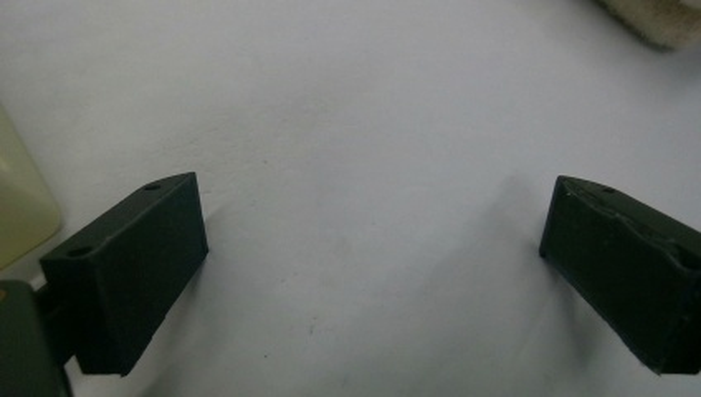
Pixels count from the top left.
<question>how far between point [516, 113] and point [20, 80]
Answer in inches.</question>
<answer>Straight line: 6.5 in.</answer>
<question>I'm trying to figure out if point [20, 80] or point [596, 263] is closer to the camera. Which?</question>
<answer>Looks like point [596, 263].</answer>
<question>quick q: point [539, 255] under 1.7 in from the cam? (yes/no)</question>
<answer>no</answer>
